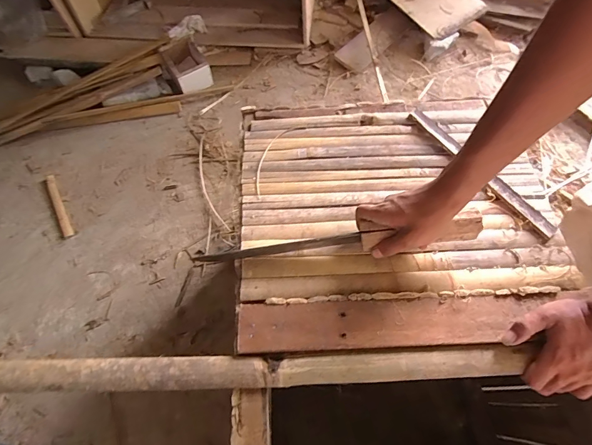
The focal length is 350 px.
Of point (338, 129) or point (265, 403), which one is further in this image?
point (338, 129)

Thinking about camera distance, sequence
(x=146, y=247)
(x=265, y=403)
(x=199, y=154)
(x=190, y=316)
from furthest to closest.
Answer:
(x=199, y=154), (x=146, y=247), (x=190, y=316), (x=265, y=403)

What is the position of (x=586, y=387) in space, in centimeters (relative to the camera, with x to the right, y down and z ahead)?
(34.3, 19.5, 41.2)

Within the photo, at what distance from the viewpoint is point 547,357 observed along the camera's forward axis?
16.26 inches

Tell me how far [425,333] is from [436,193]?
176 mm

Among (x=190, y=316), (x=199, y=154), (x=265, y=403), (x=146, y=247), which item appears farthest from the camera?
(x=199, y=154)

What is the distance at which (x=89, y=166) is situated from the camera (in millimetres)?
1169

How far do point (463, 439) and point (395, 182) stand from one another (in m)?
0.566

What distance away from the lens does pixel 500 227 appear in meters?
0.515

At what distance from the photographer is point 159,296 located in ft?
3.076

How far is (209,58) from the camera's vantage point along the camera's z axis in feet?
4.549

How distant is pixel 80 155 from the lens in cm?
118.9

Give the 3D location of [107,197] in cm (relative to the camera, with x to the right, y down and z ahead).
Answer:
(-59.8, -7.9, 111.0)

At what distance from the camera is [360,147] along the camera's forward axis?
58.6cm

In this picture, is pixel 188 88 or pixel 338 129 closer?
pixel 338 129

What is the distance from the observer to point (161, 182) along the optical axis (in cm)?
112.2

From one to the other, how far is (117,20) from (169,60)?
39.5 cm

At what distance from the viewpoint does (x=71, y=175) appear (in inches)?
45.53

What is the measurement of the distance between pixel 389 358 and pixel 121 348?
0.724 metres

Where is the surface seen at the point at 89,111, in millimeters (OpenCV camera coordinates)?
(-728, -390, 1230)

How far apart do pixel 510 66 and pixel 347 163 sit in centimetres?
114.0

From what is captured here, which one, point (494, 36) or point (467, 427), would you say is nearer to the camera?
point (467, 427)

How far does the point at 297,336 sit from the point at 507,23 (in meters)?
1.522
